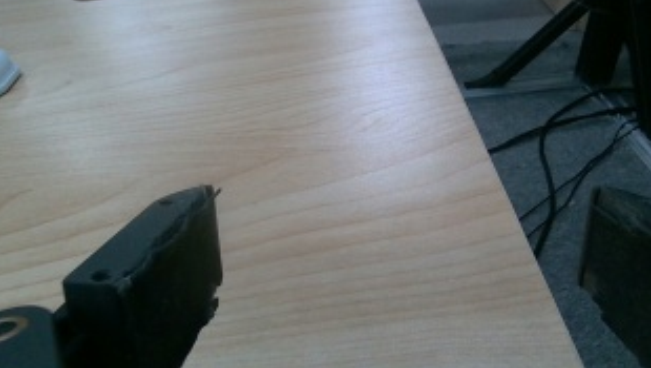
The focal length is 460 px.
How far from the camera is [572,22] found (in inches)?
44.44

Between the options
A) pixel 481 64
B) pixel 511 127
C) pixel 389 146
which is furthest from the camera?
pixel 481 64

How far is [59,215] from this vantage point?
190mm

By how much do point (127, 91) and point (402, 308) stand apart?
200mm

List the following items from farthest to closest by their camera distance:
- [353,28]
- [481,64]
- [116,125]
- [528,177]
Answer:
[481,64] → [528,177] → [353,28] → [116,125]

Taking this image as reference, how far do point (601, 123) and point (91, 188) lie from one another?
124.5 cm

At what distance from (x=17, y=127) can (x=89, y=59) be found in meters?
0.070

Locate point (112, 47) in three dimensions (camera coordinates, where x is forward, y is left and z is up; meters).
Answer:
(0.306, 0.137, 0.088)

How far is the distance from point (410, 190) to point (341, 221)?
3.0 cm

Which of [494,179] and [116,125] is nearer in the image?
[494,179]

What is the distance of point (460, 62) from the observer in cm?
145.5

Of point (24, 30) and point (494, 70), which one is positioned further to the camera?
point (494, 70)

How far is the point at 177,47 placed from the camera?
0.294 m

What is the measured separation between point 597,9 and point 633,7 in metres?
0.094

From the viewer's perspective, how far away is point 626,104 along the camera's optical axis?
116.1 cm

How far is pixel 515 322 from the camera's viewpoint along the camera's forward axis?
127 millimetres

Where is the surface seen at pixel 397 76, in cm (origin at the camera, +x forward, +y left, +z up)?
(23.3, -3.8, 5.5)

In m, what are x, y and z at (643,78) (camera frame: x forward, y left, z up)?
(1.022, -0.757, 0.250)

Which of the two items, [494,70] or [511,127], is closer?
[511,127]

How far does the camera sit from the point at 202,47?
289mm

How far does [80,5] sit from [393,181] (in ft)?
1.062

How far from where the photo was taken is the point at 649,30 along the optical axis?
39.65 inches

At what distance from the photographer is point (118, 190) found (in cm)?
19.6
